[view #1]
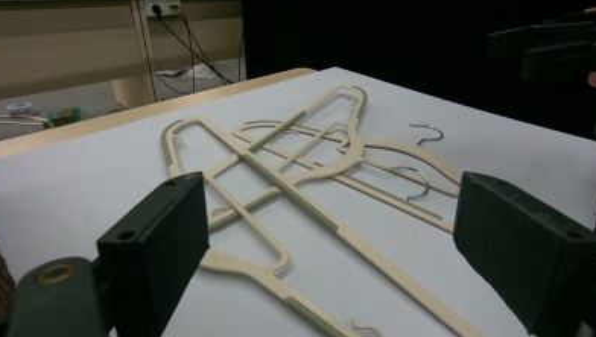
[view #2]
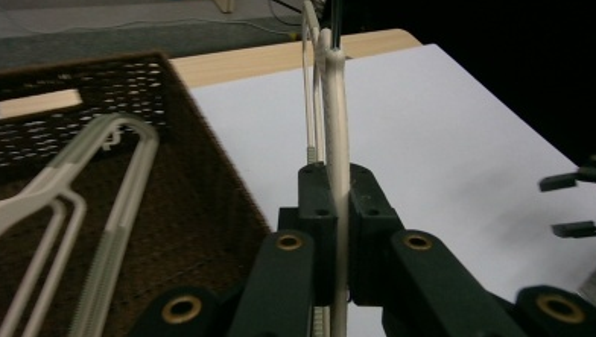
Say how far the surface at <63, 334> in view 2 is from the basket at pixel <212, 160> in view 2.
Around 19 centimeters.

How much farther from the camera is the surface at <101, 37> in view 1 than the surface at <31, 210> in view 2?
126 centimeters.

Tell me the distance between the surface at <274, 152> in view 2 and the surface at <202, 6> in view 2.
Around 172 centimeters.

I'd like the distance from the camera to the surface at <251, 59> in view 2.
Around 60 centimeters.

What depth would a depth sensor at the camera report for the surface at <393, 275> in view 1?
Around 26 centimeters.

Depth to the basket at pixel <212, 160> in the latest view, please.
Around 30 centimeters.

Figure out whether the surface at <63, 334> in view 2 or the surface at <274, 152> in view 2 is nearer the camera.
The surface at <63, 334> in view 2.

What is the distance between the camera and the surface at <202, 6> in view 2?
Around 185 centimeters.

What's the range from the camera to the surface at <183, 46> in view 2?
Around 160 centimeters.

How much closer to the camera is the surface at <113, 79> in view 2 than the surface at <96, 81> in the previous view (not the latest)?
125 centimeters.

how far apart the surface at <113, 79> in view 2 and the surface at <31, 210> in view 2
Around 15 centimeters.

